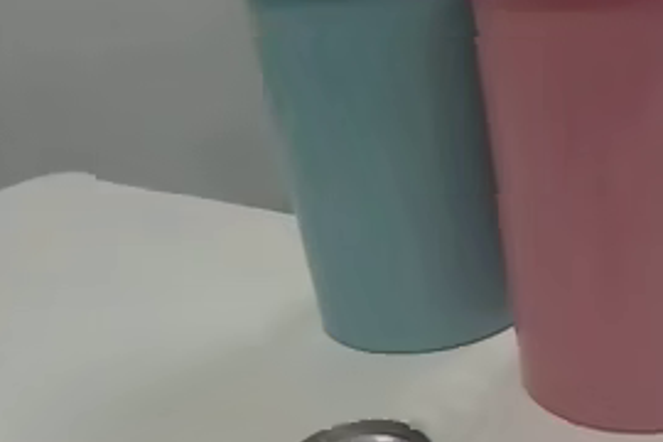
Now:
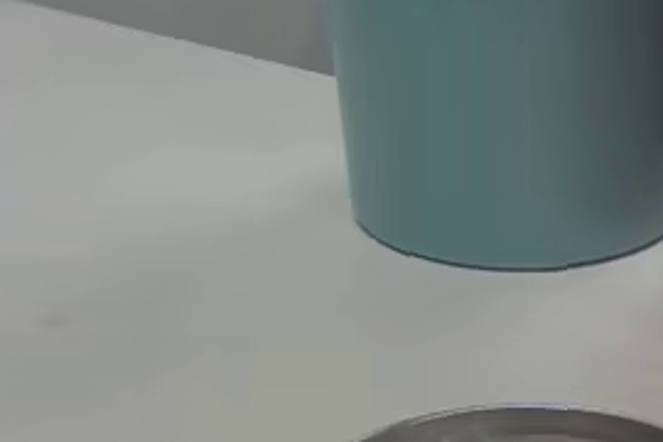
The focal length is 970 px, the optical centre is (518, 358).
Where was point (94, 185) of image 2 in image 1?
[153, 318]
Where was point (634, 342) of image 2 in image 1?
[484, 390]
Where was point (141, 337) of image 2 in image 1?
[194, 413]
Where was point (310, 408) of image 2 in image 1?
out of view
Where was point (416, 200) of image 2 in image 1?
[355, 315]
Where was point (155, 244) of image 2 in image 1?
[197, 355]
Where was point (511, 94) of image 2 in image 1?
[402, 250]
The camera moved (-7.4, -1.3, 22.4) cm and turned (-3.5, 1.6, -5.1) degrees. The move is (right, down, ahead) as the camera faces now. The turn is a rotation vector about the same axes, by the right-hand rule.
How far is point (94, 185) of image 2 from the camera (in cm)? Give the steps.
In image 1: (153, 318)
Lens distortion: small
Corrected for the turn = (153, 318) rotated by (3.5, -1.6, 5.1) degrees = (127, 224)
Parallax in y = 224 − 185 = 39 px
Pixels from centre = 224 − 358 = -134 px
Depth = (focal length × move down − pixels from centre × move ahead) ÷ parallax = (970 × (-1.3) − (-134) × 22.4) ÷ 39 = (-1261 − (-3001.6)) ÷ 39 = 1740.6 ÷ 39 = 44.6 cm
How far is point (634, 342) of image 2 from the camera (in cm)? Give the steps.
In image 1: (484, 390)
Lens distortion: small
Corrected for the turn = (484, 390) rotated by (3.5, -1.6, 5.1) degrees = (457, 326)
Parallax in x = 457 − 634 = -177 px
Pixels from centre = 457 − 518 = -61 px
Depth = (focal length × move right − pixels from centre × move ahead) ÷ parallax = (970 × (-7.4) − (-61) × 22.4) ÷ (-177) = (-7178 − (-1366.4)) ÷ (-177) = -5811.6 ÷ (-177) = 32.8 cm
